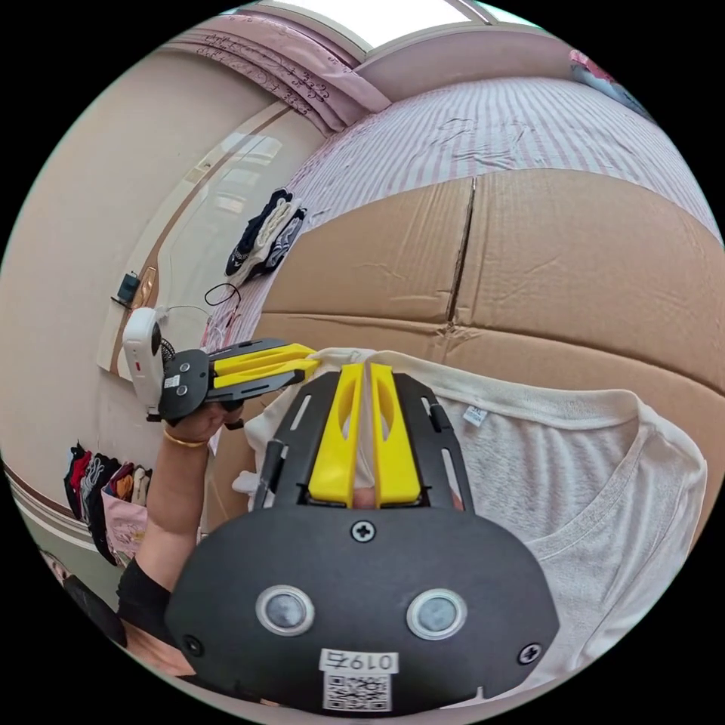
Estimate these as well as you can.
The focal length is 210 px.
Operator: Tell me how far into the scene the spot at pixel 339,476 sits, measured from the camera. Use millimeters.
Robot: Looks like 65 millimeters.
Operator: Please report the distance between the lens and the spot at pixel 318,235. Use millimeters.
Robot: The camera is 533 millimeters from the spot at pixel 318,235.
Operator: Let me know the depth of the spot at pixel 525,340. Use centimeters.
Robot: It's roughly 17.1 centimeters from the lens.
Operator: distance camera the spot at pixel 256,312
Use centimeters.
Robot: The camera is 67.5 centimeters from the spot at pixel 256,312.
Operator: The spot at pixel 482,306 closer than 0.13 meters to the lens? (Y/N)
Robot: N
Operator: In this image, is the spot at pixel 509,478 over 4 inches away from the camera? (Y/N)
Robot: Y
